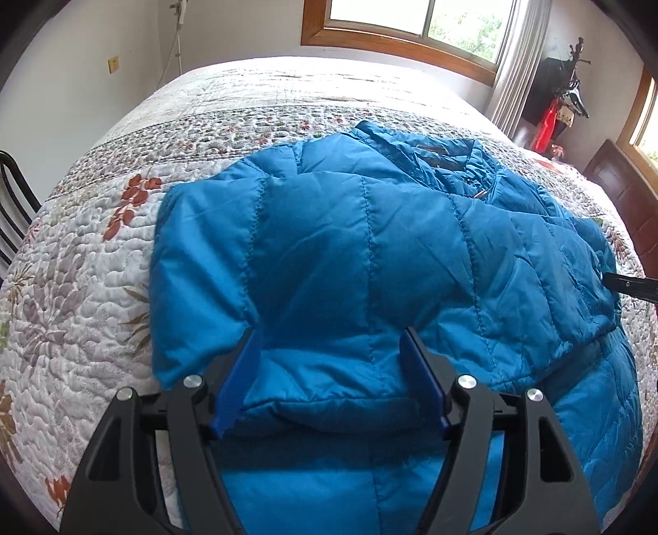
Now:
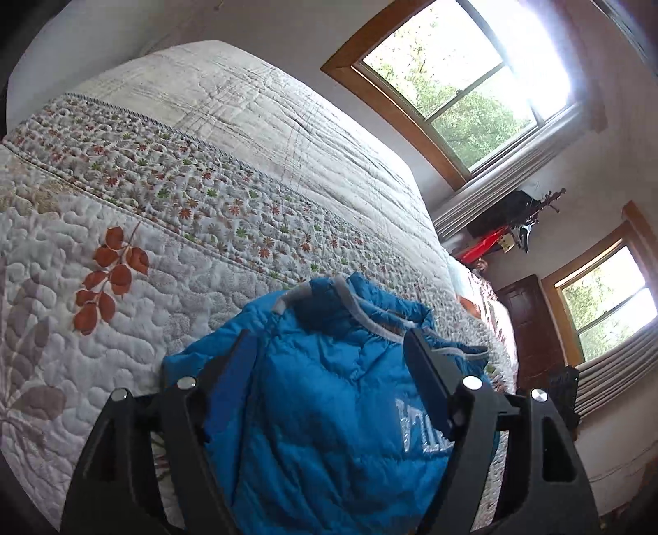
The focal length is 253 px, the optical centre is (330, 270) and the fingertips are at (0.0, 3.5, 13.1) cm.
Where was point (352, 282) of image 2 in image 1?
[356, 128]
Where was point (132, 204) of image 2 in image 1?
[148, 163]
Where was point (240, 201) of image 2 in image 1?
[234, 124]
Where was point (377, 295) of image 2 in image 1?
[398, 135]
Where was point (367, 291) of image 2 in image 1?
[383, 132]
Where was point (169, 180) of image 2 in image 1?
[173, 139]
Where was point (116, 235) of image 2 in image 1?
[136, 179]
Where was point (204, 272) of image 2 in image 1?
[207, 168]
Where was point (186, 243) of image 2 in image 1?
[191, 161]
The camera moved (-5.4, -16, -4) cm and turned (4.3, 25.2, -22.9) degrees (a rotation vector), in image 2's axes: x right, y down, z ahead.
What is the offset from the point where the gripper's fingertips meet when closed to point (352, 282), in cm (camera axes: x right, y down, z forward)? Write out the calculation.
Same point in image 1: (356, 128)
Lens distortion: too large to triangulate
Depth by eye ≈ 31.8 cm
Right of the camera = (x − centre x) × depth / focal length = (352 − 330) × 31.8 / 253 = 2.8 cm
Down from the camera = (y − centre y) × depth / focal length = (282 − 270) × 31.8 / 253 = 1.5 cm
Offset = (right, down, depth) − fingertips = (2.8, 1.5, 31.8) − (0.0, 3.5, 13.1) = (2.8, -2.0, 18.7) cm
If I closed now, would that point be between the fingertips? no
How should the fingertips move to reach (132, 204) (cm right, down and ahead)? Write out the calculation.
Same point in image 1: (148, 163)
Lens distortion: too large to triangulate
Depth by eye ≈ 18.9 cm
Right of the camera ≈ -19.8 cm
Down from the camera ≈ -6.6 cm
Offset = (right, down, depth) − fingertips = (-19.8, -6.6, 18.9) − (0.0, 3.5, 13.1) = (-19.8, -10.1, 5.8) cm
If I closed now, would that point be between the fingertips? no
